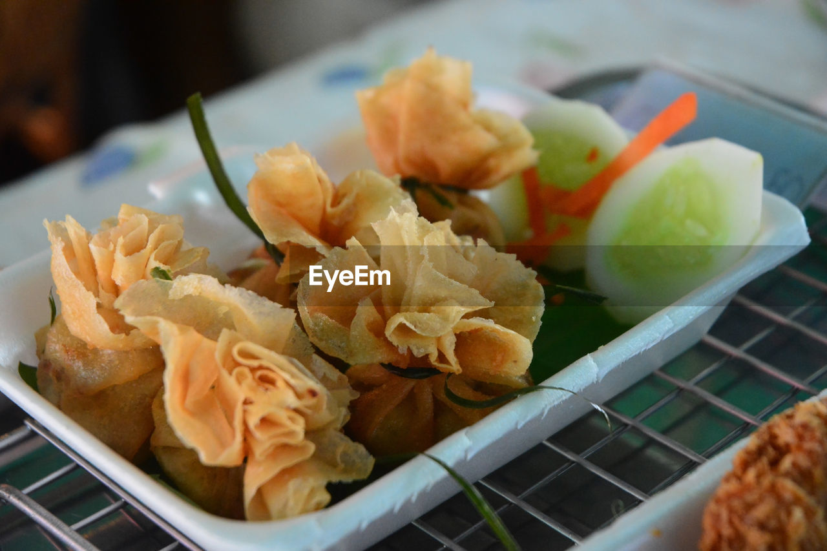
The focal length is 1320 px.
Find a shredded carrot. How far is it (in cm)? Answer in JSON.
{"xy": [628, 156], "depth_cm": 30.4}
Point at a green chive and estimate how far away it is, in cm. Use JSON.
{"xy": [221, 172], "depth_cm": 30.0}
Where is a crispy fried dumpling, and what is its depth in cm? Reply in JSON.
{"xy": [250, 394], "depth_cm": 22.6}
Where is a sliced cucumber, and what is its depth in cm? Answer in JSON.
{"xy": [673, 224], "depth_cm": 28.7}
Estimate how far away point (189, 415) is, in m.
0.227
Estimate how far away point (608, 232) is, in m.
0.295
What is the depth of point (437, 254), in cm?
24.6
